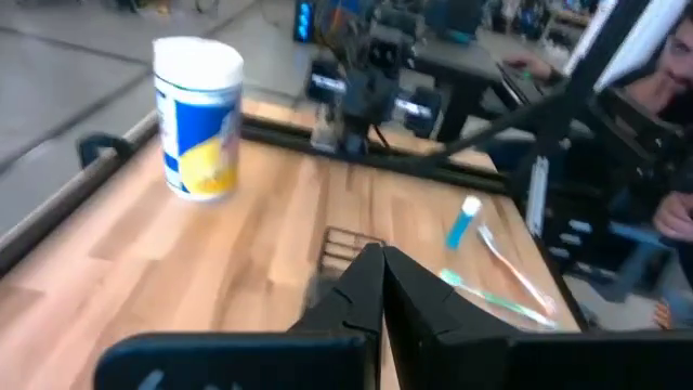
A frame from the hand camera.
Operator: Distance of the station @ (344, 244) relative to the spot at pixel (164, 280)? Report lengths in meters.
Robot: 0.247 meters.
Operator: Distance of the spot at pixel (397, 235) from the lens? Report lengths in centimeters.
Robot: 57.8 centimeters.
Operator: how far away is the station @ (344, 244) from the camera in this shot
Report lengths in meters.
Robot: 0.535 meters.
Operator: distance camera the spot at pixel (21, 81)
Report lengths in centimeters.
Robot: 227.2 centimeters.
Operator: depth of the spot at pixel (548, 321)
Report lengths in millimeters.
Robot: 496 millimeters.
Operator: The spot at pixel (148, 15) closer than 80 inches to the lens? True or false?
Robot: False.
